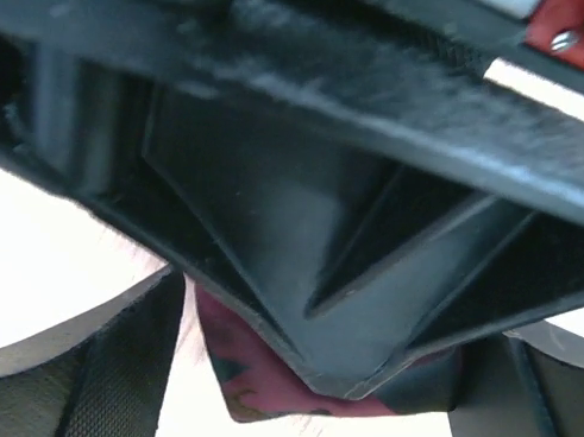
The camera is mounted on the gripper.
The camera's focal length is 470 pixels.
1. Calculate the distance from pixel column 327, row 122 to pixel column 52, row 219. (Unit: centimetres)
About 15.0 centimetres
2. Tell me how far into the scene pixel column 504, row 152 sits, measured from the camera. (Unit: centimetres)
About 4.1 centimetres
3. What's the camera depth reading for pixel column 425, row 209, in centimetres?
About 5.4 centimetres
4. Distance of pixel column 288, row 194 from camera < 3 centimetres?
No
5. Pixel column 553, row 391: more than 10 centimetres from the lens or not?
No
